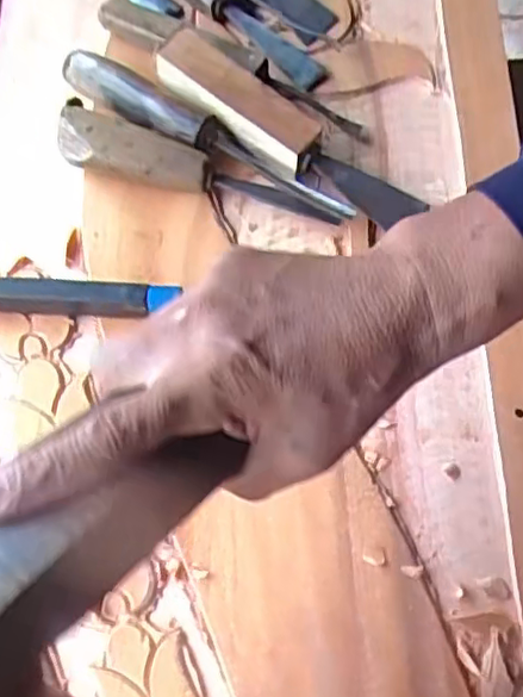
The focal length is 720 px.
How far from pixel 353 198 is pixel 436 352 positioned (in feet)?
0.842

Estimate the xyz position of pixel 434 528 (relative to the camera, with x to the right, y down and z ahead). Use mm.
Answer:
(105, 109, 425)

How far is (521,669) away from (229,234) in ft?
1.117

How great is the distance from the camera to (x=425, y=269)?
28.1 centimetres

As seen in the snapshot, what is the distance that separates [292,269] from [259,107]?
256 mm

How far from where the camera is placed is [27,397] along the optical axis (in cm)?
48.3

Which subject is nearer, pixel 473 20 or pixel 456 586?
pixel 456 586

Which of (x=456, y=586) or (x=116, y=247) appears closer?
(x=456, y=586)

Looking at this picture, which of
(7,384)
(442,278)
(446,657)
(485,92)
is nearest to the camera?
(442,278)

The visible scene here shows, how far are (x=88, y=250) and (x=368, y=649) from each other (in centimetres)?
32.5

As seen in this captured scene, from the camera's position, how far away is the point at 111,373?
0.299 meters

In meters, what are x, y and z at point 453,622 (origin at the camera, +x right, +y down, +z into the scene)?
(0.111, 0.158, 0.398)

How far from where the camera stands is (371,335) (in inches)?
10.79

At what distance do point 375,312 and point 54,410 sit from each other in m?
0.272

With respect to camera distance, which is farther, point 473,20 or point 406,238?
point 473,20

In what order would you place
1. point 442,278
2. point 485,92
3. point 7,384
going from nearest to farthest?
point 442,278 < point 7,384 < point 485,92

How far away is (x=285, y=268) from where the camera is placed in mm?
293

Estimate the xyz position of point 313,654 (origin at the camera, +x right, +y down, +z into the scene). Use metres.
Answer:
(0.030, 0.174, 0.396)

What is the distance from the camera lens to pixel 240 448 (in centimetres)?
29.2

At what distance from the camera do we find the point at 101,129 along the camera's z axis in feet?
1.687

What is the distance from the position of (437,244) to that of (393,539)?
205 millimetres

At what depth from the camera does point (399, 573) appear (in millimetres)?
411

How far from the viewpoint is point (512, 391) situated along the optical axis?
0.453 meters
